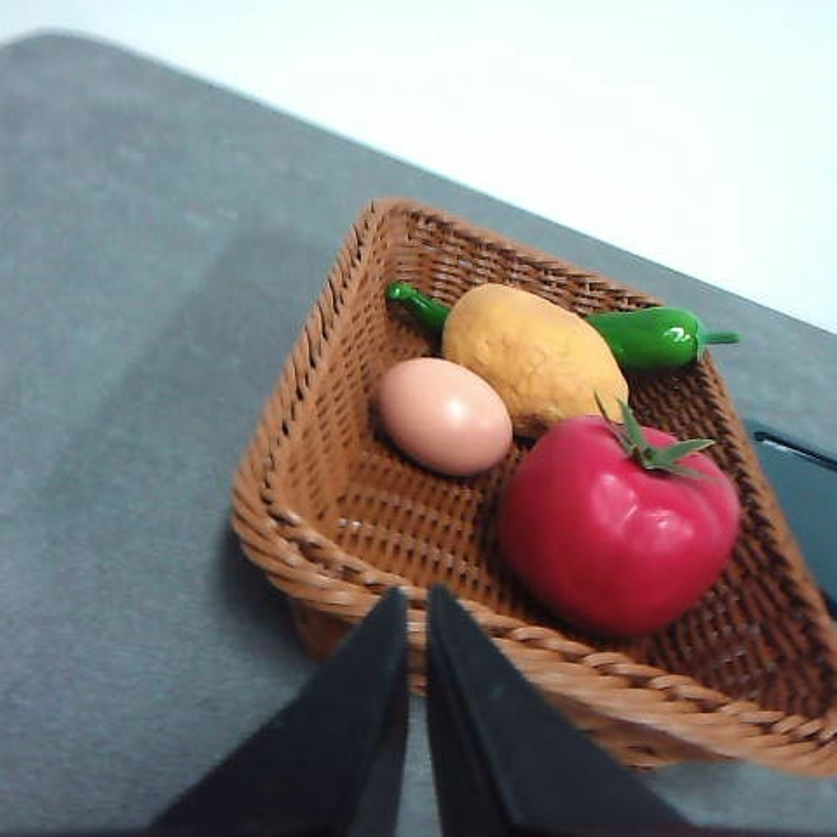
Q: Would the tomato at pixel (619, 541) survive a crop that discards everything to the left of the gripper?
A: yes
Q: Suppose another picture is butted against this photo's right edge. Is the green pepper at pixel (646, 339) nearer that shared border than the opposite edge?
A: yes
Q: If this image is rotated 90 degrees counterclockwise, would the green pepper at pixel (646, 339) end up above or below the gripper?
A: above
Q: If someone wrongly assumed the green pepper at pixel (646, 339) and the tomato at pixel (619, 541) were equally far from the camera, would they underestimate or overestimate how big the tomato at pixel (619, 541) is compared with the green pepper at pixel (646, 339)?
A: overestimate
Q: Which way, right or left, should the robot turn its wrist to bring the basket at pixel (747, 679) to the middle of the picture?
A: right
